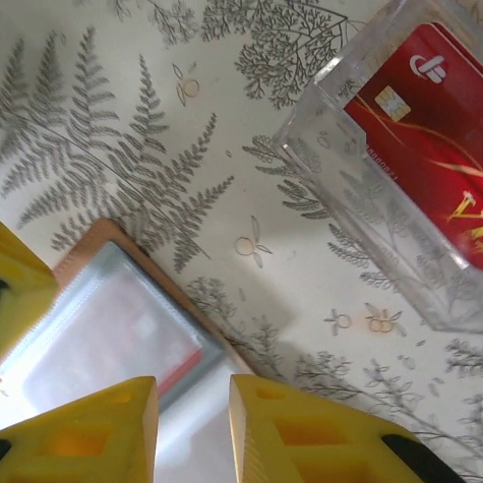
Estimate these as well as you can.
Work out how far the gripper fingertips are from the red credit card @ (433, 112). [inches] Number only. 4
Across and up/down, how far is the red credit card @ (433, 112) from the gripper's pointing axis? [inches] right: 3, then up: 2
